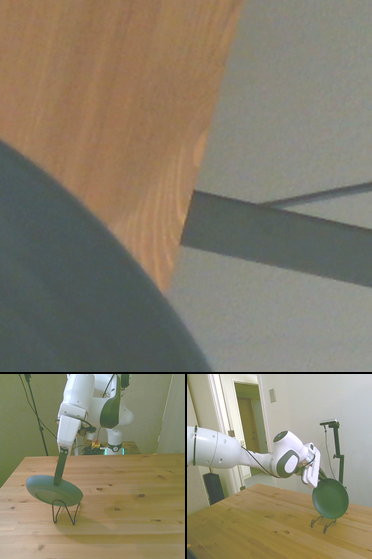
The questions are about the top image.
1. how far away is the point at (193, 33) from the camera in this shot
Reply in plain English.
Depth: 39 centimeters.
2. depth from camera for the point at (19, 35)
Reply in plain English.
34 centimeters or so.
3. The point at (227, 328) closer than 100 centimeters to the lens? (yes/no)
yes
4. How far is the point at (292, 164) from the point at (336, 23)? Reply in plain English.
I'd say 10 centimeters.
